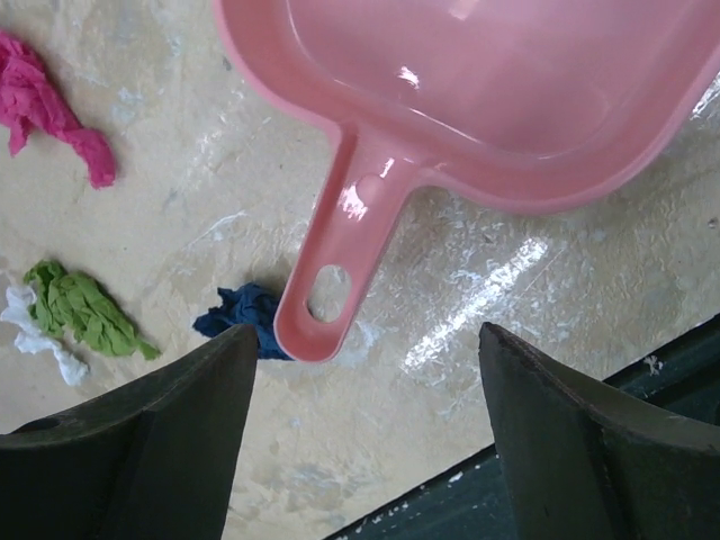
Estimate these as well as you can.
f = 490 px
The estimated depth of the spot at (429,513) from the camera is 26.3 centimetres.
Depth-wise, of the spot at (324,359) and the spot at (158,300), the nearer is the spot at (324,359).
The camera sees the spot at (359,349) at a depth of 23.2 centimetres.
